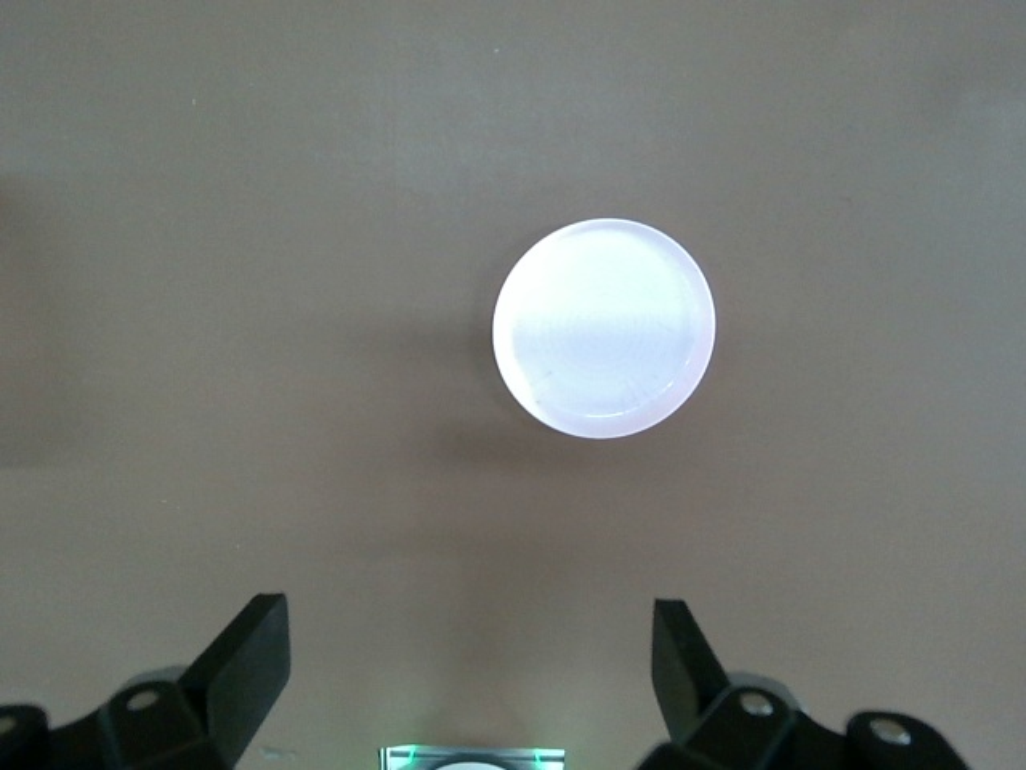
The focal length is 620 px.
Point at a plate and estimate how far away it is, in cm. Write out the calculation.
Pixel: (603, 324)
Endpoints: (492, 328), (714, 328)
Size in pixels = 714 − 492 = 222 px
Physical size ≈ 18.4 cm
Distance from the camera = focal length × physical size / size in pixels = 620 × 18.4 / 222 = 51.4 cm
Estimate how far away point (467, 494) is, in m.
0.573
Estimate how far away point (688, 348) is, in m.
0.527
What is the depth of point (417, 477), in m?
0.568
